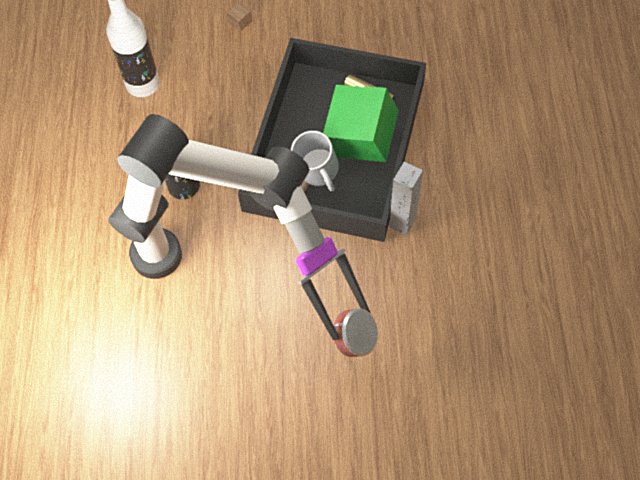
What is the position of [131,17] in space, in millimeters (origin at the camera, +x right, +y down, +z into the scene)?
(-377, -445, 1855)

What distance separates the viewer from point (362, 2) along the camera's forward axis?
214.4 cm

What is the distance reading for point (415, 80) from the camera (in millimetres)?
2015

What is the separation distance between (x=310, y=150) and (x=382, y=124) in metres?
0.165

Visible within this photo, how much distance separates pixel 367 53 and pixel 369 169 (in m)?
0.256

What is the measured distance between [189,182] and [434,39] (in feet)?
2.162

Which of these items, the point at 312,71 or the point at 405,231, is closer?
the point at 405,231

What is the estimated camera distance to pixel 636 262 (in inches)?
71.99

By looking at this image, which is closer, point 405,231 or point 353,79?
point 405,231

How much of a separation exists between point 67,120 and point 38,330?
48.8cm

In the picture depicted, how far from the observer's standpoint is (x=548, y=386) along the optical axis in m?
1.719

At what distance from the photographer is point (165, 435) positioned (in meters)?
1.696

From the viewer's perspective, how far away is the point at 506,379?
1.728 m

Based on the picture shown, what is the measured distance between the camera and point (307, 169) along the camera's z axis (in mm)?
1595

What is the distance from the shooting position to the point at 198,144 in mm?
1462

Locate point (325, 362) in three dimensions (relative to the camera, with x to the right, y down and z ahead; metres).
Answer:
(0.010, 0.231, 1.752)

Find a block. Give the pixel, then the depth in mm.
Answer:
(239, 16), 2085 mm

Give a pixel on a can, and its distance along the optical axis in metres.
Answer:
(356,332), 1.634 metres

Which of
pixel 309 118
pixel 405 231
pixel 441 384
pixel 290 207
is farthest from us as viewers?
pixel 309 118
